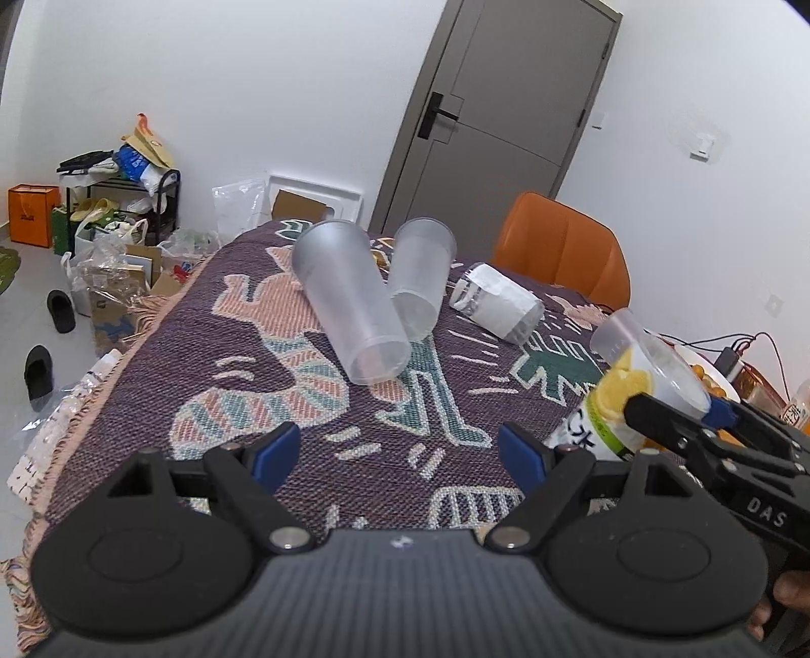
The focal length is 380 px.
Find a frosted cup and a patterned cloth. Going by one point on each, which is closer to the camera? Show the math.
Frosted cup: pixel (335, 270), depth ≈ 32.0 cm
Patterned cloth: pixel (237, 357), depth ≈ 27.9 cm
Compare the depths: 27.9 < 32.0
Closer: patterned cloth
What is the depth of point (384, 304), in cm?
31.3
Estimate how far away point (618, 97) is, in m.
1.300
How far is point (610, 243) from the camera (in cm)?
96.0
